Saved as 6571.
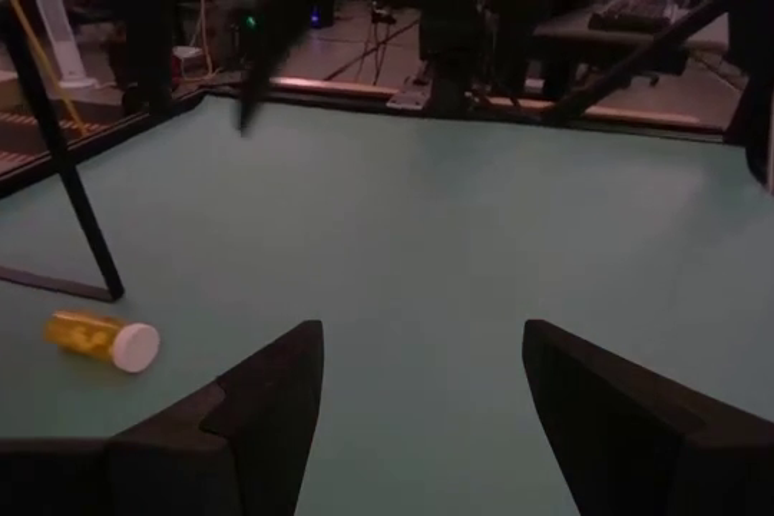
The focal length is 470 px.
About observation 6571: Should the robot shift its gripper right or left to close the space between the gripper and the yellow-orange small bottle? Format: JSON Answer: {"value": "left"}
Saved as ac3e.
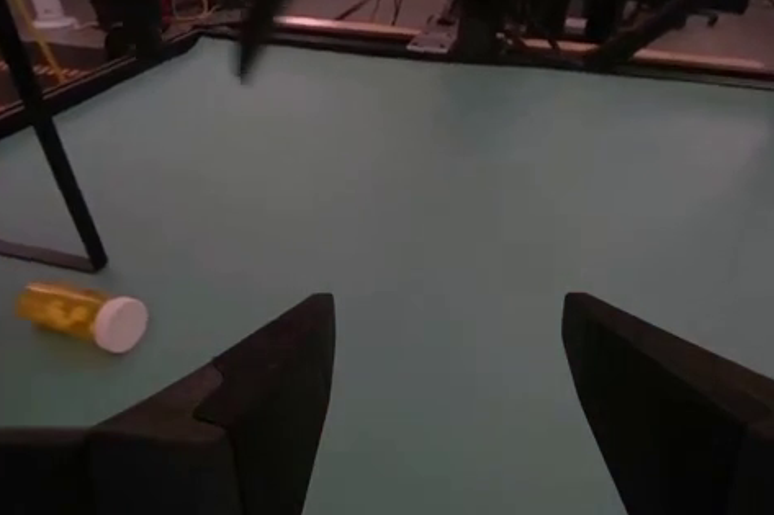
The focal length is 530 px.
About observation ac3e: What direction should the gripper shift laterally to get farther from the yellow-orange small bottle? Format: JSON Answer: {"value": "right"}
